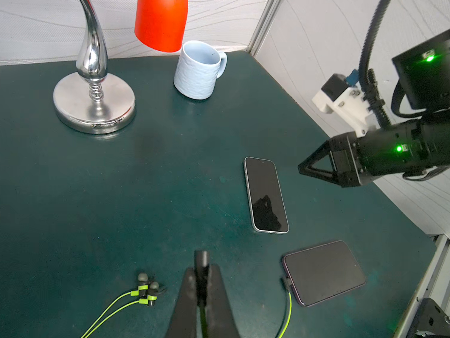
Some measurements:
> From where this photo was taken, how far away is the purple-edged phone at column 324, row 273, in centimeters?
34.1
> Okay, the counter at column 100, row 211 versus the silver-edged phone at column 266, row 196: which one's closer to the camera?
counter
